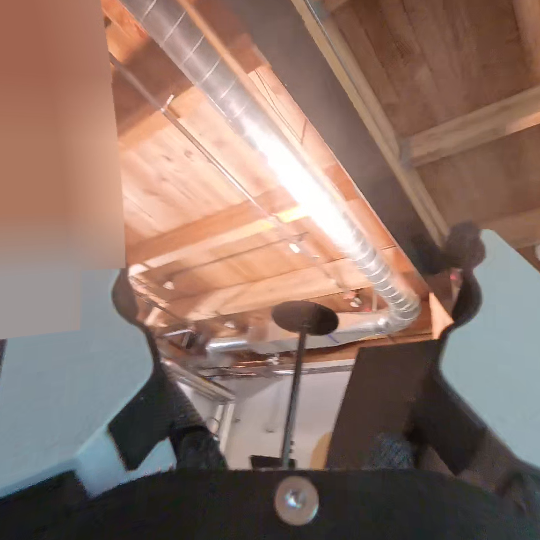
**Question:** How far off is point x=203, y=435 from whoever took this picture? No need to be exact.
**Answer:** 7 cm.

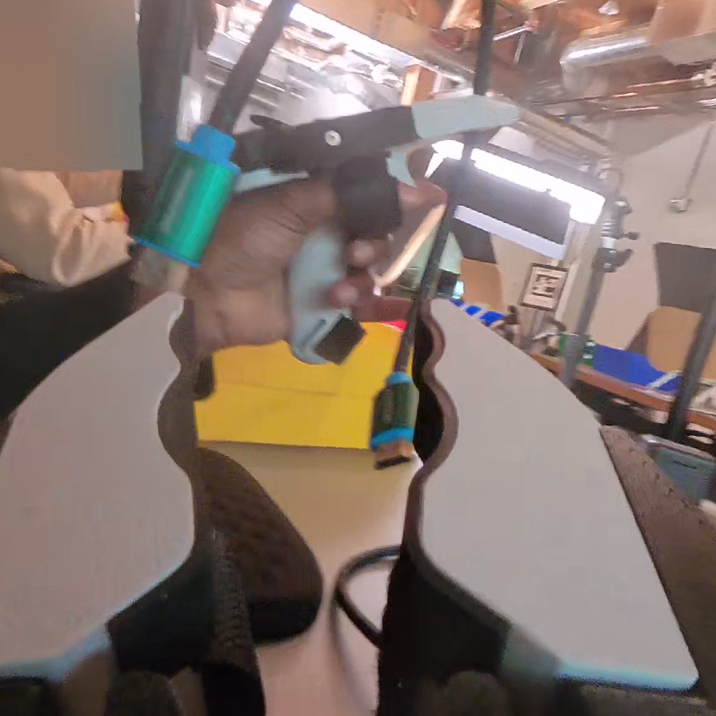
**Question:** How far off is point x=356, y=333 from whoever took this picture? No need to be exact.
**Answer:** 32 cm.

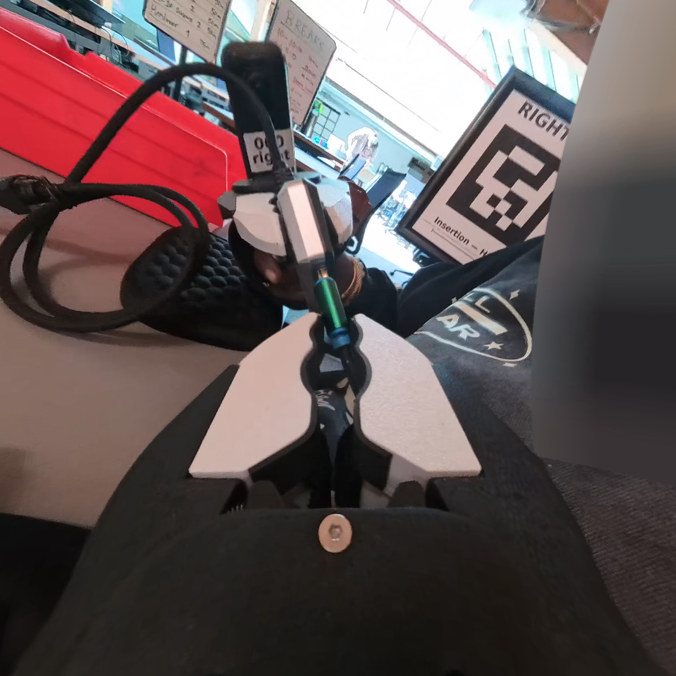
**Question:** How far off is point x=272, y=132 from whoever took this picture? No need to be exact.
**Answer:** 17 cm.

